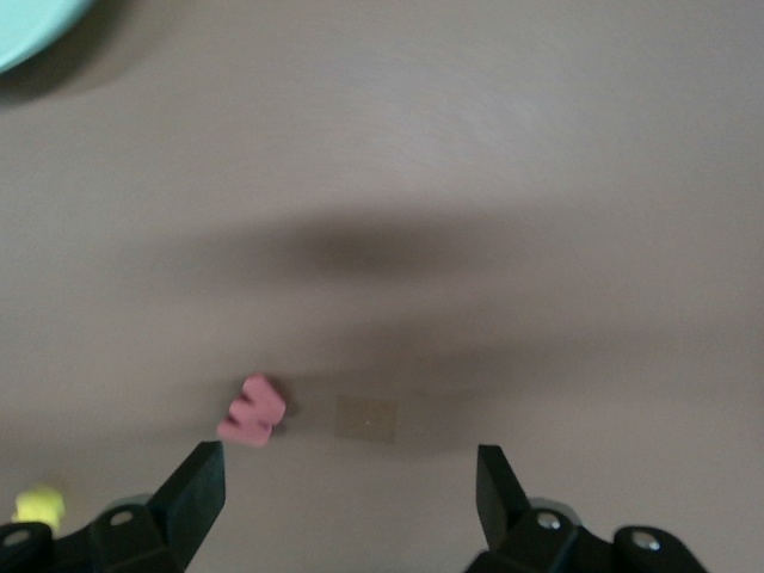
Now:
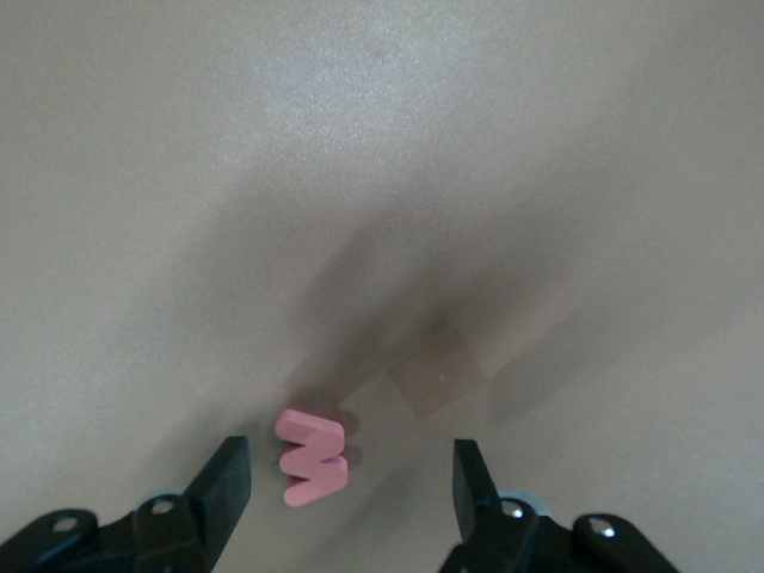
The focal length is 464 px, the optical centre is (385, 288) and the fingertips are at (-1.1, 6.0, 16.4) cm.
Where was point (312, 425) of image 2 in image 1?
[268, 395]
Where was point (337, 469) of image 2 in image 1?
[263, 433]
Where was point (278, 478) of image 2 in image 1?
[222, 410]
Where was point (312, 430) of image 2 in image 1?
[266, 398]
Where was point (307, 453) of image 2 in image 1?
[252, 411]
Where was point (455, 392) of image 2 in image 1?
[369, 435]
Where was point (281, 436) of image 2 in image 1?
[244, 389]
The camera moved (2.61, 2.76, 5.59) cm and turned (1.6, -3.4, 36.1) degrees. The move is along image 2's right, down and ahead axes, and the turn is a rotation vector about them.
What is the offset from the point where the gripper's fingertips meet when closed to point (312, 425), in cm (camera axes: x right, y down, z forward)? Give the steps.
In image 1: (268, 395)
Lens distortion: small
With the camera's turn undone = (268, 395) rotated by (-1.6, 3.4, -36.1) degrees = (383, 447)
Shift in x = 383 - 312 = 71 px
Pixels from centre = 383 - 385 = -2 px
Depth = (focal length * move right - pixels from centre * move ahead) / shift = (464 * 2.61 - (-2) * 5.59) / 71 = (1211.04 - (-11.18)) / 71 = 1222.22 / 71 = 17.2 cm
Right of the camera = (x - centre x) * depth / focal length = (312 - 385) * 17.2 / 464 = -2.7 cm
Down from the camera = (y - centre y) * depth / focal length = (425 - 288) * 17.2 / 464 = 5.1 cm
From the fingertips = (right, down, depth) - fingertips = (-2.7, 5.1, 17.2) - (-1.1, 6.0, 16.4) = (-1.6, -0.9, 0.8) cm
Is that point where the fingertips would close? maybe
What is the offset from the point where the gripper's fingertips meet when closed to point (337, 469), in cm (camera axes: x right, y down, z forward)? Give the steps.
In image 1: (263, 433)
Lens distortion: small
With the camera's turn undone = (263, 433) rotated by (-1.6, 3.4, -36.1) degrees = (402, 481)
Shift in x = 402 - 337 = 65 px
Pixels from centre = 402 - 385 = 17 px
Depth = (focal length * move right - pixels from centre * move ahead) / shift = (464 * 2.61 - 17 * 5.59) / 65 = (1211.04 - 95.03) / 65 = 1116.01 / 65 = 17.2 cm
Right of the camera = (x - centre x) * depth / focal length = (337 - 385) * 17.2 / 464 = -1.8 cm
Down from the camera = (y - centre y) * depth / focal length = (469 - 288) * 17.2 / 464 = 6.7 cm
From the fingertips = (right, down, depth) - fingertips = (-1.8, 6.7, 17.2) - (-1.1, 6.0, 16.4) = (-0.7, 0.7, 0.8) cm
Is that point where the fingertips would close? maybe
